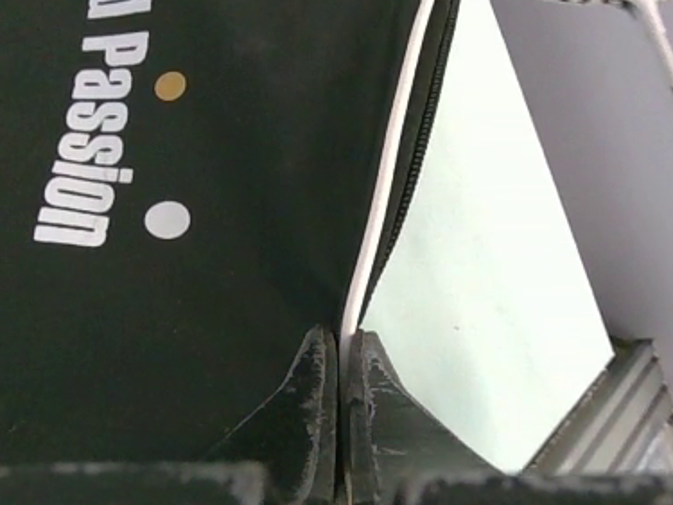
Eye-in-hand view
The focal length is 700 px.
Question: If I'm looking through this camera, how far away is the spot at (650,103) (inches)? Leave out the unit.
Answer: 21.6

Question: Depth-wise, which is further back, the spot at (139,401) or the spot at (645,148)?
Answer: spot at (645,148)

Question: the spot at (492,416) or the spot at (381,58) nearer to camera
Answer: spot at (381,58)

Question: Which of the spot at (568,155) and the spot at (318,0) is at the greater distance from the camera?
Answer: spot at (568,155)

Question: In the actual world, the spot at (492,416) is how far from the spot at (645,148) (inches)? Leave out the unit.
Answer: 10.8

Question: How far do you reckon the spot at (568,155) is from the spot at (650,103) (inches)? Leave out the unit.
Answer: 3.2

